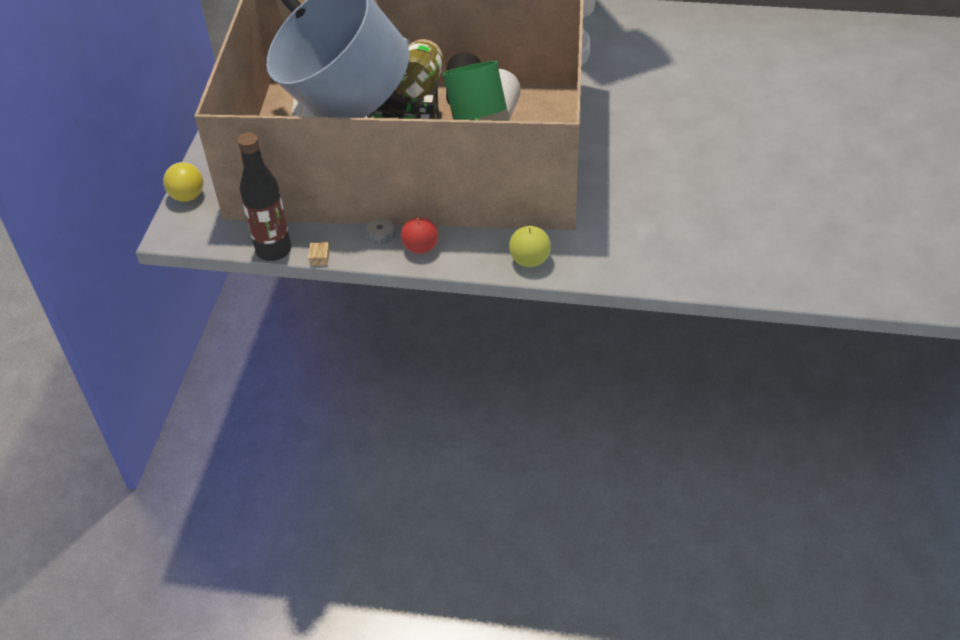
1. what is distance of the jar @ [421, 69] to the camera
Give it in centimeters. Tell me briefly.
The camera is 187 cm from the jar @ [421, 69].
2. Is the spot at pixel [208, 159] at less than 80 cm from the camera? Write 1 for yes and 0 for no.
0
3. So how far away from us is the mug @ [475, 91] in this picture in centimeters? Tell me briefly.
181 cm.
